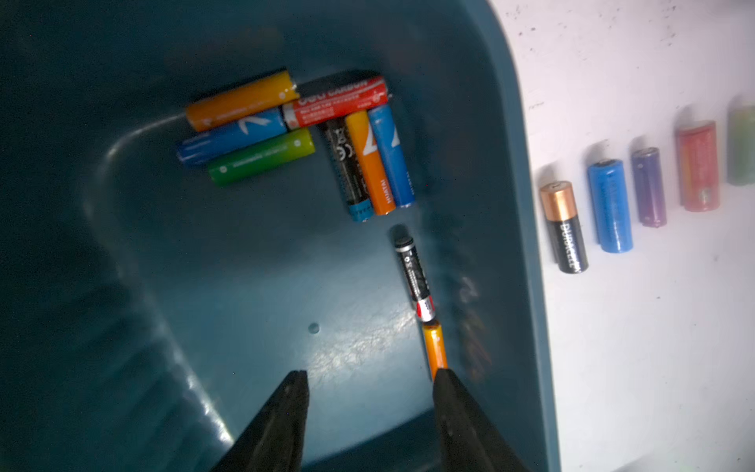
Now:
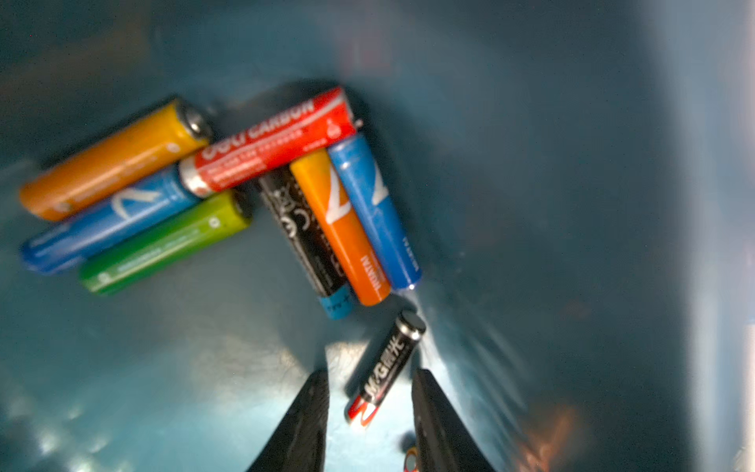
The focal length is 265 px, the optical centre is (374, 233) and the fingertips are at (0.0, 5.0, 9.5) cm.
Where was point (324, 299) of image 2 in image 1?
[354, 206]
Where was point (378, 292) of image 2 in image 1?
[388, 205]
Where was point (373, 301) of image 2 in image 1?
[384, 211]
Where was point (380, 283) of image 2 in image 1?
[390, 199]
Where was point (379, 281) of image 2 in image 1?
[390, 198]
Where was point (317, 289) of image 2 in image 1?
[351, 198]
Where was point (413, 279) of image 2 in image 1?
[410, 200]
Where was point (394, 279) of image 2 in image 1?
[398, 199]
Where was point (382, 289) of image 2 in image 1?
[390, 204]
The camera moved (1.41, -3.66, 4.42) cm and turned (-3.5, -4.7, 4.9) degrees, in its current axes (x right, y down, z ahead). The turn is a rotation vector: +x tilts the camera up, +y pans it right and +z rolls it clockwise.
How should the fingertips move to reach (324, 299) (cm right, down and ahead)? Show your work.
Match in image 1: (354, 206)
Lens distortion: small
Corrected for the turn = (354, 206) rotated by (3.5, 4.7, -4.9) degrees = (373, 191)
Parallax in y = 191 - 299 = -108 px
Pixels from centre = 191 - 233 = -42 px
Depth = (focal length × move down - pixels from centre × move ahead) / parallax = (265 × (-3.66) - (-42) × 4.42) / (-108) = (-969.9 - (-185.64)) / (-108) = -784.26 / (-108) = 7.3 cm
Right of the camera = (x - centre x) × depth / focal length = (324 - 374) × 7.3 / 265 = -1.4 cm
Down from the camera = (y - centre y) × depth / focal length = (299 - 233) × 7.3 / 265 = 1.8 cm
From the fingertips = (right, down, depth) - fingertips = (-1.4, 1.8, 7.3) - (0.0, 5.0, 9.5) = (-1.4, -3.2, -2.2) cm
Would closing now pinch that exact spot? no
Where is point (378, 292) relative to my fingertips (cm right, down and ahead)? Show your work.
Match in image 1: (388, 205)
Lens distortion: small
Corrected for the turn = (388, 205) rotated by (3.5, 4.7, -4.9) degrees = (407, 186)
Parallax in y = 186 - 292 = -106 px
Pixels from centre = 186 - 233 = -47 px
Depth = (focal length × move down - pixels from centre × move ahead) / parallax = (265 × (-3.66) - (-47) × 4.42) / (-106) = (-969.9 - (-207.74)) / (-106) = -762.16 / (-106) = 7.2 cm
Right of the camera = (x - centre x) × depth / focal length = (378 - 374) × 7.2 / 265 = 0.1 cm
Down from the camera = (y - centre y) × depth / focal length = (292 - 233) × 7.2 / 265 = 1.6 cm
From the fingertips = (right, down, depth) - fingertips = (0.1, 1.6, 7.2) - (0.0, 5.0, 9.5) = (0.1, -3.4, -2.3) cm
Would closing now pinch that exact spot? no
